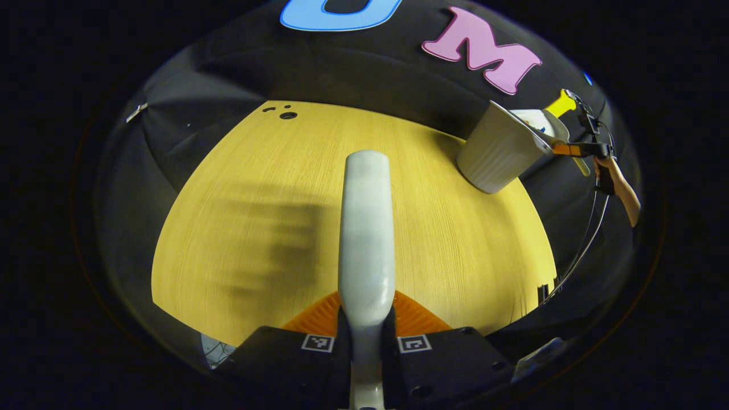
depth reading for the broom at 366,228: 0.12 metres
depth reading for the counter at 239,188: 0.28 metres
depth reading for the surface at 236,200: 0.26 metres
